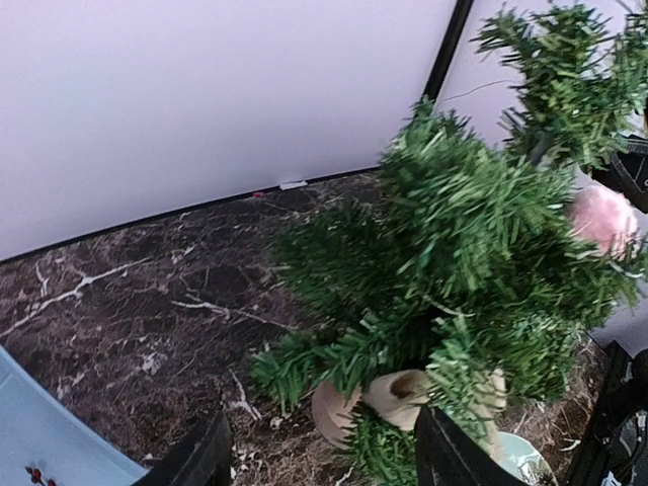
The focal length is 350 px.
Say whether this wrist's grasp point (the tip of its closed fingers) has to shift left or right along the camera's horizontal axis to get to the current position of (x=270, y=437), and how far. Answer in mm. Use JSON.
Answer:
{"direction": "left", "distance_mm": 50}

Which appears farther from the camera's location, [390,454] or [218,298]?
[218,298]

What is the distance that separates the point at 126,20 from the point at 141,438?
49.5cm

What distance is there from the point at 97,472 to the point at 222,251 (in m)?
0.356

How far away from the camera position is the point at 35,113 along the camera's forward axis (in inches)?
13.01

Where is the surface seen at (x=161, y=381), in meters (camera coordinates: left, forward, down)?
(0.174, 0.346, 0.154)

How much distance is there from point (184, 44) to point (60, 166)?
0.823ft

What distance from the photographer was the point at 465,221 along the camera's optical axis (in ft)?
0.443

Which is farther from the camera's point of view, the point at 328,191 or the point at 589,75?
the point at 328,191

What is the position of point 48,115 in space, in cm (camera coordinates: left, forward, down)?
(35.6, 34.5, -17.1)

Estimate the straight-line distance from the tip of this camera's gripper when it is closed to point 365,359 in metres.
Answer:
0.102

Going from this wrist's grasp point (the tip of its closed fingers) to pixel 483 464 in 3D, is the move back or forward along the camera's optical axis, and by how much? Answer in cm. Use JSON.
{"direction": "back", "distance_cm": 3.6}

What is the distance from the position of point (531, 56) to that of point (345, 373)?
0.196 m

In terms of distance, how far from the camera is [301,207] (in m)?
0.650

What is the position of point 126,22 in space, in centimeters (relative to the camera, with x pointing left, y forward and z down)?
(24.4, 33.8, -28.5)

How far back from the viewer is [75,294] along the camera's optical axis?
0.390 metres

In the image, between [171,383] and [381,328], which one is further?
[171,383]

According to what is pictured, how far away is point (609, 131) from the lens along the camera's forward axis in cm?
12.8

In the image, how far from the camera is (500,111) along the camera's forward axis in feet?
2.264

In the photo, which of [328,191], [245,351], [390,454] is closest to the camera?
[390,454]

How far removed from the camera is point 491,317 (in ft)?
0.520

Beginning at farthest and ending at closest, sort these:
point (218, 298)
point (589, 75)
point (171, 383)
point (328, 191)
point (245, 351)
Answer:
point (328, 191)
point (218, 298)
point (245, 351)
point (171, 383)
point (589, 75)

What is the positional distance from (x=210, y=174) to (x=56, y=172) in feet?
0.887

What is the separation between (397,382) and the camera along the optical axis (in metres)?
0.172

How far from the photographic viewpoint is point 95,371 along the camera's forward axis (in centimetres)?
32.8

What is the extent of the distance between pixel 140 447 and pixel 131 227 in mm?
346

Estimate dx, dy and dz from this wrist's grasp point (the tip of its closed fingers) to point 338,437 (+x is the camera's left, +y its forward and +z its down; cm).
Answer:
(-2.2, 23.6, 15.0)
